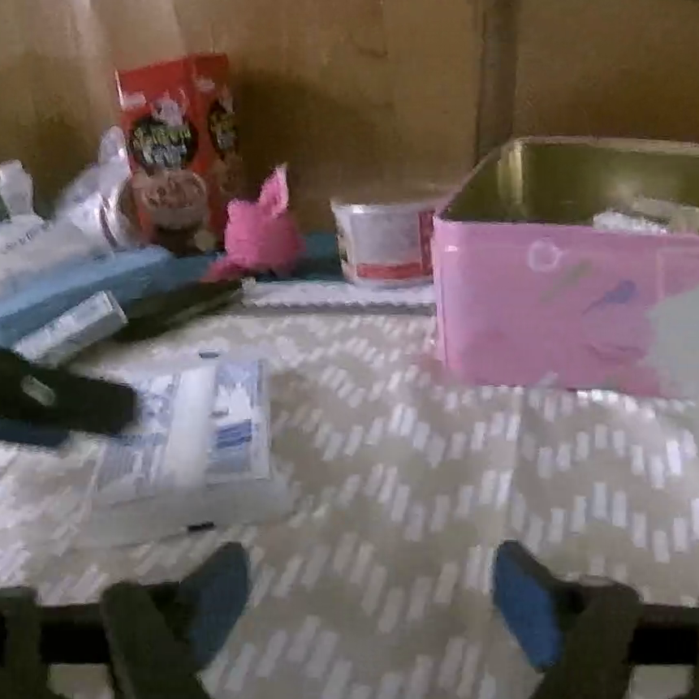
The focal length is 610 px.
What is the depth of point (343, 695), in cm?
14.1
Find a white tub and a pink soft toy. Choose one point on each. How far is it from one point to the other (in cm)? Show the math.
White tub: pixel (380, 241), depth ~ 36.0 cm
Pink soft toy: pixel (262, 237), depth ~ 39.4 cm
Difference across the image ~ 8.0 cm
Depth difference = 39.4 - 36.0 = 3.4 cm
Straight-line distance = sqrt(difference across the image**2 + depth difference**2) = sqrt(8.0**2 + 3.4**2) = 8.7 cm
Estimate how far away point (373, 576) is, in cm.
17.4
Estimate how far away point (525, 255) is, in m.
0.222
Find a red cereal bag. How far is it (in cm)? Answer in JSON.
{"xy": [177, 148], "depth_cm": 47.9}
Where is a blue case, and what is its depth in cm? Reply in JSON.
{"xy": [75, 290], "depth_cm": 35.9}
